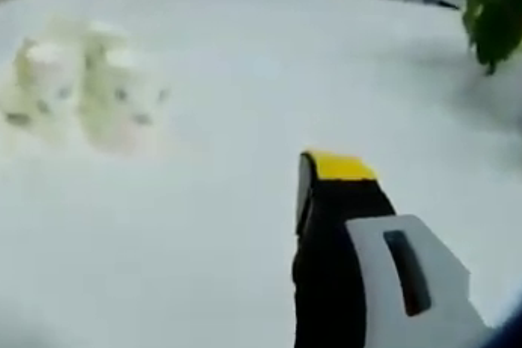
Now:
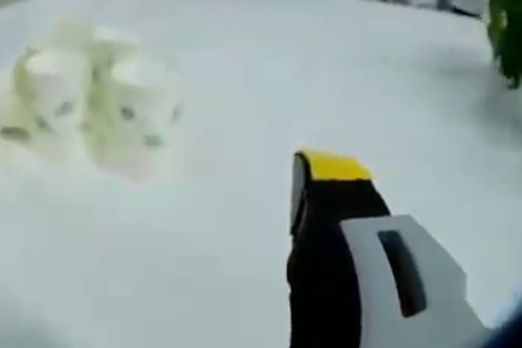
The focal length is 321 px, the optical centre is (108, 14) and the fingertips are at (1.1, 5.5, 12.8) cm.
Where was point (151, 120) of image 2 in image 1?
[142, 102]
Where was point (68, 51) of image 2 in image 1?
[64, 42]
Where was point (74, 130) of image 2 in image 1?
[72, 112]
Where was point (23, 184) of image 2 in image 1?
[25, 166]
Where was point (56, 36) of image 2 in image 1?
[51, 29]
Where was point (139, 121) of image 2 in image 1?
[132, 105]
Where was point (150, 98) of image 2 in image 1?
[142, 84]
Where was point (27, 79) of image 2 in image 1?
[29, 66]
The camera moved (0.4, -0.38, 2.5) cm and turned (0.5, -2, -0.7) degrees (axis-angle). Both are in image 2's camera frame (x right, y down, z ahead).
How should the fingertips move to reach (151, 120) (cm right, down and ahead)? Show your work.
Same point in image 1: (142, 102)
Lens distortion: too large to triangulate
Depth ~ 21.3 cm
Right of the camera ~ 3.0 cm
Down from the camera ~ 7.4 cm
From the fingertips = (right, down, depth) - fingertips = (3.0, 7.4, 21.3) - (1.1, 5.5, 12.8) = (1.9, 1.9, 8.5) cm
If I closed now, would that point be between the fingertips? no
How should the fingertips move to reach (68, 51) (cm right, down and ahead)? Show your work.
Same point in image 1: (64, 42)
Lens distortion: small
Corrected for the turn = (64, 42) rotated by (-0.5, 2, 0.7) degrees = (75, 44)
Parallax in x = 75 - 68 = 7 px, too small to triangulate
Depth ~ 27.6 cm
Right of the camera = (x - centre x) * depth / focal length = (68 - 108) * 27.6 / 321 = -3.4 cm
Down from the camera = (y - centre y) * depth / focal length = (51 - 14) * 27.6 / 321 = 3.2 cm
From the fingertips = (right, down, depth) - fingertips = (-3.4, 3.2, 27.6) - (1.1, 5.5, 12.8) = (-4.5, -2.3, 14.8) cm
If I closed now, would that point be between the fingertips? no
